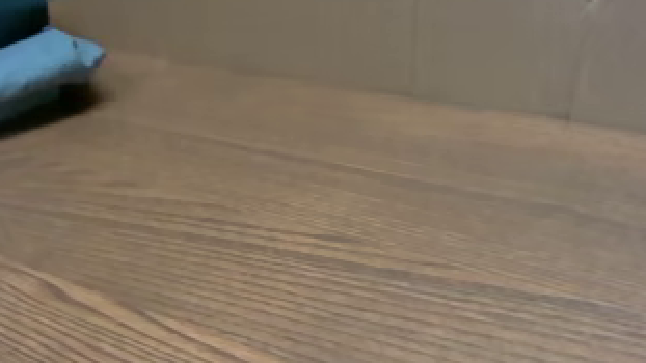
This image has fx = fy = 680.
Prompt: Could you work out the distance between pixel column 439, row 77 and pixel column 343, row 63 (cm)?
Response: roughly 9.9 centimeters

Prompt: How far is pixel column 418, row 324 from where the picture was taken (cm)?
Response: roughly 37.2 centimeters

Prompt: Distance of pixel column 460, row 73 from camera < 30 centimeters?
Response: nope

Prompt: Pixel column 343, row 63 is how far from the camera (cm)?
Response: roughly 68.4 centimeters

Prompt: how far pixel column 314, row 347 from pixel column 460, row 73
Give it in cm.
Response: roughly 35.7 centimeters

